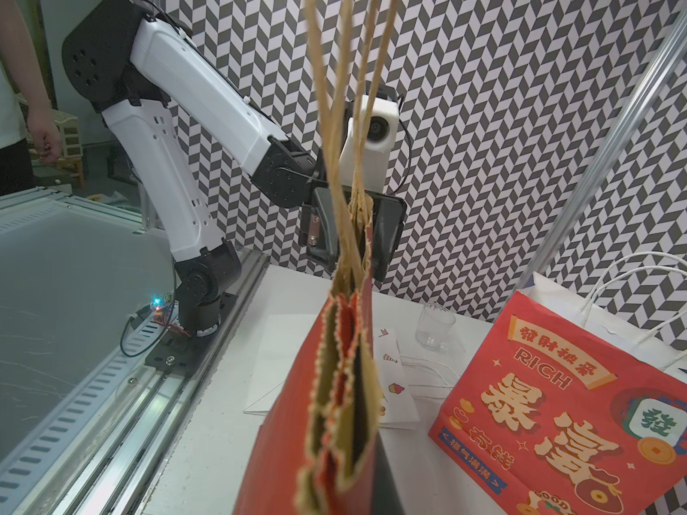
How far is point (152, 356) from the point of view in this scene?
16.18 inches

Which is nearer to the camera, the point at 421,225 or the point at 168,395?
the point at 168,395

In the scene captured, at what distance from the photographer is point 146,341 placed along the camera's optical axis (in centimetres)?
43.6

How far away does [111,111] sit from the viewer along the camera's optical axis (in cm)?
34.6

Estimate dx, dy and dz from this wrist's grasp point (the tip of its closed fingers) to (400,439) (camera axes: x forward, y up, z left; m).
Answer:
(0.345, -0.208, -0.084)

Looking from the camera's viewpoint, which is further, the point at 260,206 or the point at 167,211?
the point at 260,206

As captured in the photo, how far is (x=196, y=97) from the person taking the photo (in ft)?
1.078

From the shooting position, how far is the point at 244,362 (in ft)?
1.527

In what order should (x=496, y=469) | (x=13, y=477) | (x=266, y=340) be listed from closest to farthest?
(x=13, y=477) < (x=496, y=469) < (x=266, y=340)

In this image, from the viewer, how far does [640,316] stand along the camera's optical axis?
1.661 feet

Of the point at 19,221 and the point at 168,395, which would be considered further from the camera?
the point at 19,221

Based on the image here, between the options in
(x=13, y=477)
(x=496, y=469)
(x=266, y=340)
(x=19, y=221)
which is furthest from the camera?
(x=19, y=221)

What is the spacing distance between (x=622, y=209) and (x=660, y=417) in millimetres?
468

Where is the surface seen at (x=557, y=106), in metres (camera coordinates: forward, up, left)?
(0.643, 0.303, -0.458)

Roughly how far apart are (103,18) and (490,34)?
25.07 inches

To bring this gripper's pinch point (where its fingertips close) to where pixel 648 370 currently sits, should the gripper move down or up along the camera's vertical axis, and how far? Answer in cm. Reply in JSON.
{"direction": "down", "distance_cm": 4.7}

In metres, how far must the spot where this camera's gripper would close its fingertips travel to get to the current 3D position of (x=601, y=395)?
0.350

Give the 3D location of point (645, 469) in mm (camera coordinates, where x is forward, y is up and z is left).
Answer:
(293, -204, -309)

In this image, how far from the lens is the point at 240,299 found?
1.910 ft

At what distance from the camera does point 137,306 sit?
49.3cm

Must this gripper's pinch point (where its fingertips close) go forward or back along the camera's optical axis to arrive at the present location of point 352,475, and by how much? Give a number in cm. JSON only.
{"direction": "back", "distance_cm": 4.1}

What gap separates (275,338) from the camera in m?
0.528

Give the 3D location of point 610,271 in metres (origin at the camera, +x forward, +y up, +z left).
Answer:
(0.582, -0.027, -0.527)

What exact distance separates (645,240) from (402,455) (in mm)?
561

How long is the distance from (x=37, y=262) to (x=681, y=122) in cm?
116.6

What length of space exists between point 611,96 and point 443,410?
0.704m

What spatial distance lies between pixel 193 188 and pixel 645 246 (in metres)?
0.766
